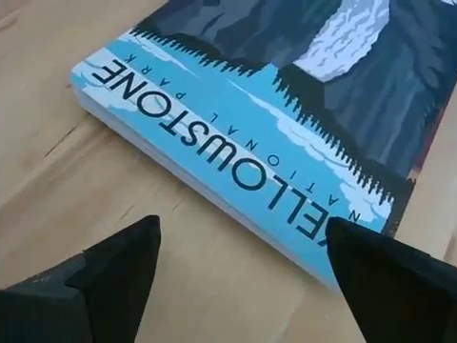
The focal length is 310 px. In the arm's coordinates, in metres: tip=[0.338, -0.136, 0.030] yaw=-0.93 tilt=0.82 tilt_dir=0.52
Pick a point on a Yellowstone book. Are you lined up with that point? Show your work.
Yellowstone book: pixel (298, 124)
Going straight down, the gripper lands at: (217, 251)
Offset right in the image: about 0.037 m
Offset up in the image: about 0.058 m
Image right, in the arm's axes = (cos(yaw), sin(yaw)) = (cos(-0.93), sin(-0.93)) = (0.598, -0.802)
Image up, in the arm's axes = (-sin(yaw), cos(yaw)) = (0.802, 0.598)
Move = offset right * image right + offset up * image up = 0.037 * (0.598, -0.802) + 0.058 * (0.802, 0.598) = (0.069, 0.005) m
New position = tip + move = (0.338, -0.136) + (0.069, 0.005) = (0.407, -0.131) m
Distance to move = sqrt(0.069^2 + 0.005^2) = 0.069 m
Lined up (within 0.02 m)? 0.069 >= 0.02, so no
